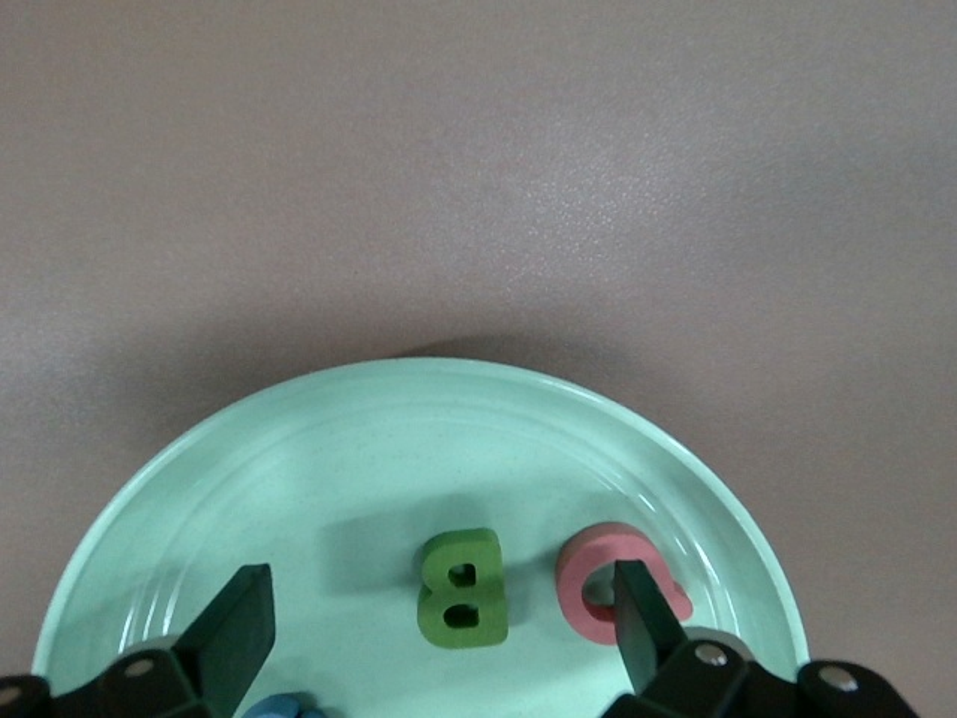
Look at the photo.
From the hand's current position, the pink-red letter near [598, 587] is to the right.
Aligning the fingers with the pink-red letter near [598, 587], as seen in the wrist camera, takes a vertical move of 5 mm down.
